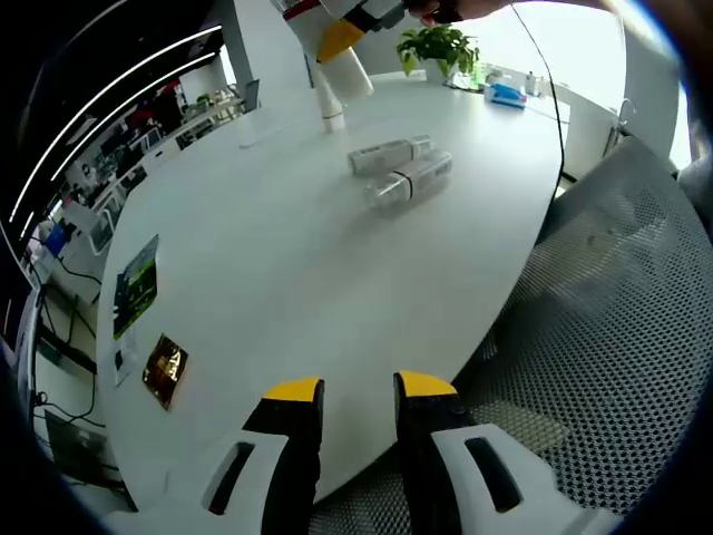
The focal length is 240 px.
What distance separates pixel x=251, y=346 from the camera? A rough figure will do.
approximately 0.16 m
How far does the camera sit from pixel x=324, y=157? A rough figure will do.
approximately 0.33 m
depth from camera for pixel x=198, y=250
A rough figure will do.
approximately 0.24 m
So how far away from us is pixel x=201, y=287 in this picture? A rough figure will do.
approximately 0.20 m
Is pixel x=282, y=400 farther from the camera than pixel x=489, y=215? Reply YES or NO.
NO
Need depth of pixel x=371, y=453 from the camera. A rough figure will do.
approximately 0.11 m
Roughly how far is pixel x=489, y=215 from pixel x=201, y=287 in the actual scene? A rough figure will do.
approximately 0.31 m
